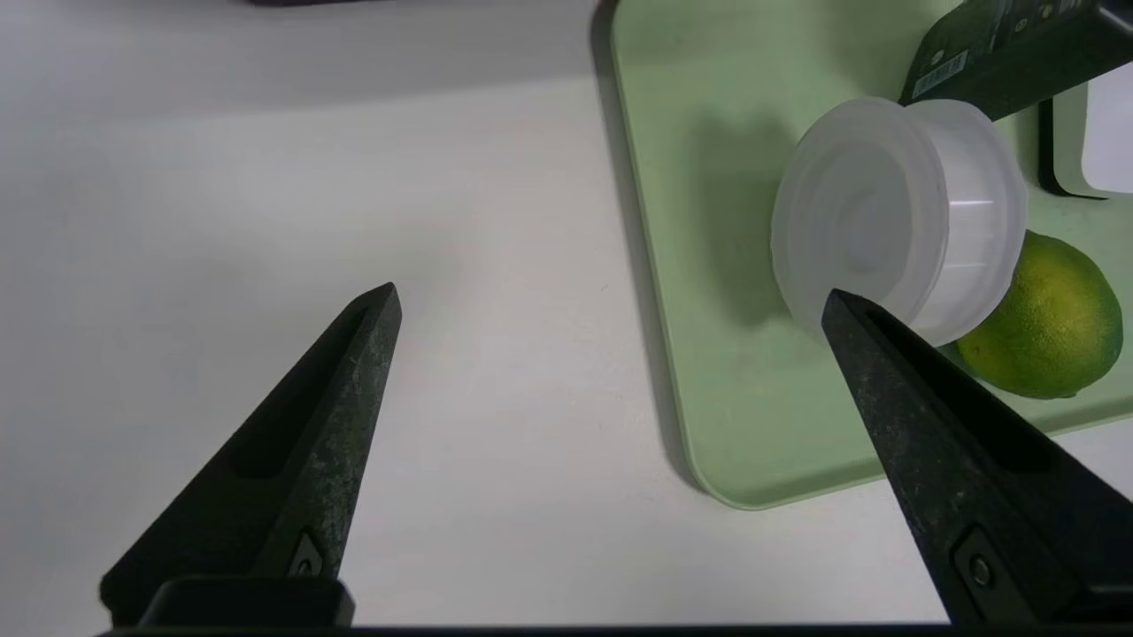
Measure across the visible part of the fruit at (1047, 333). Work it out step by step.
Real span ~ 6.8 cm
Opposite edges: (1011, 391), (1093, 262)
Span in the image = sqrt((1093 - 1011)**2 + (391 - 262)**2) = 153 px
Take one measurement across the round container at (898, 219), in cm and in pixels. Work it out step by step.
Real span ~ 10.3 cm
Opposite edges: (773, 211), (1024, 228)
Span in the image = sqrt((1024 - 773)**2 + (228 - 211)**2) = 252 px
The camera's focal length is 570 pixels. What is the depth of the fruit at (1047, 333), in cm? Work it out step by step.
Depth = focal length * real span / span in the image = 570 * 6.8 / 153 = 25.3 cm
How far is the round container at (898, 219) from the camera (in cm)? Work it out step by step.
Depth = focal length * real span / span in the image = 570 * 10.3 / 252 = 23.3 cm
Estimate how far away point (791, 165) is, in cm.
27.0
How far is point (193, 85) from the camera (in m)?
0.253
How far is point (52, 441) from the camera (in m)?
0.232
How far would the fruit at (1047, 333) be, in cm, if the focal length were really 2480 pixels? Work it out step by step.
Depth = focal length * real span / span in the image = 2480 * 6.8 / 153 = 110.2 cm
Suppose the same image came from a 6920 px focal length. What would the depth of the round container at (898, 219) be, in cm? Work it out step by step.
Depth = focal length * real span / span in the image = 6920 * 10.3 / 252 = 282.8 cm
